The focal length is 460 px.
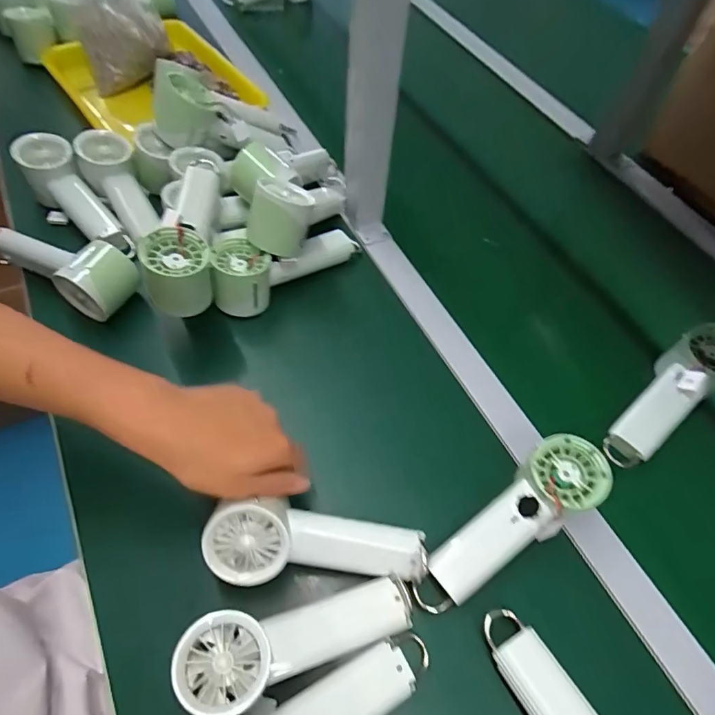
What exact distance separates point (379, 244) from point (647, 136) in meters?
0.480

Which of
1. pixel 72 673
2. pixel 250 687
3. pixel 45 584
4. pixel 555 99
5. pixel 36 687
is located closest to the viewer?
pixel 250 687

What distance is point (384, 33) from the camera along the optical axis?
50.7cm

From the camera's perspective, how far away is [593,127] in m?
0.764

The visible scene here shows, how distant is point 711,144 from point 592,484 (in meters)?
0.607

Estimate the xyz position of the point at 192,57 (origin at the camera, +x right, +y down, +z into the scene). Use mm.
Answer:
(-297, -530, 887)

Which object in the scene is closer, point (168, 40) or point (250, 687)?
point (250, 687)

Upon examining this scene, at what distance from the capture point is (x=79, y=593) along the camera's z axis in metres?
0.428

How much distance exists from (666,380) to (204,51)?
0.915 metres

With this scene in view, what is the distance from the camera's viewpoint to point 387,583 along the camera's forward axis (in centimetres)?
35.2

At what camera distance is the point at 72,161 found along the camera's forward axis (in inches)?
23.25

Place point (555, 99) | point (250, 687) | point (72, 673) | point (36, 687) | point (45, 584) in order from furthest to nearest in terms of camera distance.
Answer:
1. point (555, 99)
2. point (45, 584)
3. point (72, 673)
4. point (36, 687)
5. point (250, 687)

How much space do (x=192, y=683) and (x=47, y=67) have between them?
95.9 centimetres

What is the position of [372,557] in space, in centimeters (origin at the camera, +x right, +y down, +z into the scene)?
(1.2, 16.6, 35.6)

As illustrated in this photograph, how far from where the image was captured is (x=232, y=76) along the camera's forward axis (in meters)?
0.830

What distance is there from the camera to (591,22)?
2.021 feet

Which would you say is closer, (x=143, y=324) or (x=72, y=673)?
(x=72, y=673)

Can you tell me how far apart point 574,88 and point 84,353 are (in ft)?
2.383

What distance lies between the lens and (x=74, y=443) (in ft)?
1.368

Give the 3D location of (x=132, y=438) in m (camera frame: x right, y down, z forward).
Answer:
(-0.153, 0.057, 0.303)

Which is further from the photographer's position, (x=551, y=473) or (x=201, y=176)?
(x=201, y=176)

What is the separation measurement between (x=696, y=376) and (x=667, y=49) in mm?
483

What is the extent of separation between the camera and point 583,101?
0.722m
